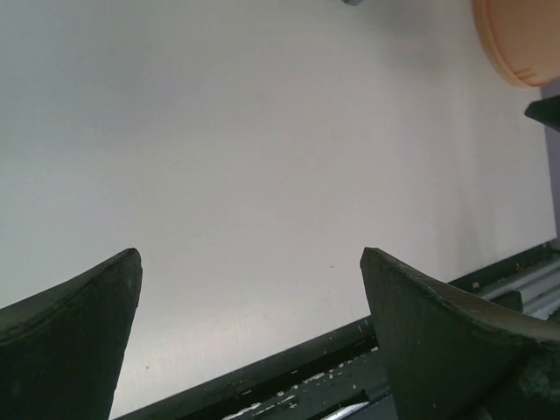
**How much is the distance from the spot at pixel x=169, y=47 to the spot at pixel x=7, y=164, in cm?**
That's roughly 16 cm.

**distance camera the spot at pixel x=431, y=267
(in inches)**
Roughly 20 in from the viewpoint.

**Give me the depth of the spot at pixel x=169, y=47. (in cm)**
I'd estimate 33 cm.

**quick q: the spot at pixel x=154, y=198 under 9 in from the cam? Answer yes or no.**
no

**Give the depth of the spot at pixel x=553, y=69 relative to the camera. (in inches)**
I'd say 23 in.

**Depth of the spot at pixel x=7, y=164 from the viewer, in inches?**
10 in from the camera.

